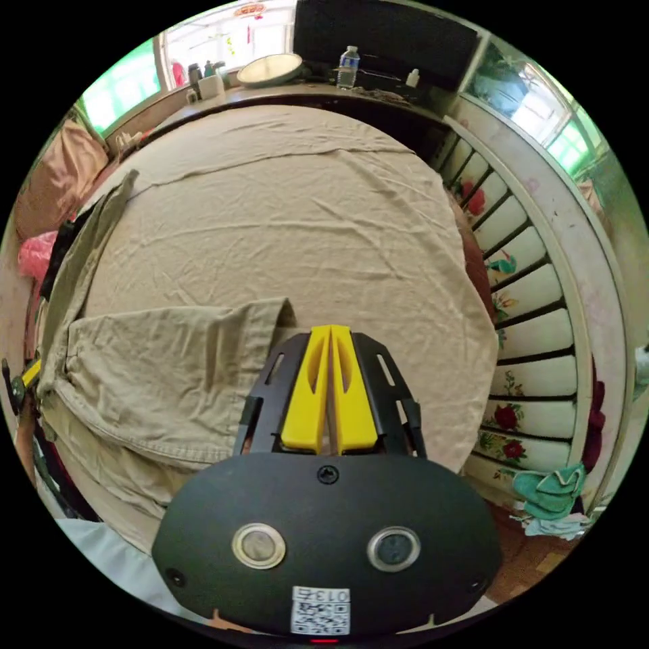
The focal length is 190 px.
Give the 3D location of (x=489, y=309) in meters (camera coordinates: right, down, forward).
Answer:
(0.233, -0.027, 0.208)

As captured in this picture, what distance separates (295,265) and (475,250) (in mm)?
279

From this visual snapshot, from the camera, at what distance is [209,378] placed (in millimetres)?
152

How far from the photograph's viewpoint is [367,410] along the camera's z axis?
2.68 inches

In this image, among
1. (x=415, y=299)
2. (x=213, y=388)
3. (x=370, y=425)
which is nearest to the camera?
(x=370, y=425)

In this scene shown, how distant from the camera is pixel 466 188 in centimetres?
46.4

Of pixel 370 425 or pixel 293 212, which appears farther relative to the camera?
pixel 293 212

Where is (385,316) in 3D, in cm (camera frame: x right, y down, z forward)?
(6.3, -1.4, 19.0)

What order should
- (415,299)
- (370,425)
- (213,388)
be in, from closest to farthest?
(370,425), (213,388), (415,299)

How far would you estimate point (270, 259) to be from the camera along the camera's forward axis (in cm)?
19.4

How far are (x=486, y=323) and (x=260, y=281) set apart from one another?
27.7 cm

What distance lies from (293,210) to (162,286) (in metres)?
0.190

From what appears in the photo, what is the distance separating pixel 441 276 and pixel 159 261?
366 millimetres

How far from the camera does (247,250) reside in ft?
0.639

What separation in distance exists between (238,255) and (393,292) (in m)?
0.178

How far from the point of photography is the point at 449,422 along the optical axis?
0.555ft

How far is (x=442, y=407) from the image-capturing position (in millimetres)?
173

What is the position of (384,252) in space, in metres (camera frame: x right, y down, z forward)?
(0.070, -0.091, 0.207)

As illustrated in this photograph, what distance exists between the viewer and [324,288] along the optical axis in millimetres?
192

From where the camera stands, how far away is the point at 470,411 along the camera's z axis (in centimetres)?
17.3

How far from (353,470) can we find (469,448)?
0.231 meters

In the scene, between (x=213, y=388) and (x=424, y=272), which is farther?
(x=424, y=272)

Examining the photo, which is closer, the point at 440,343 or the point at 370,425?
the point at 370,425
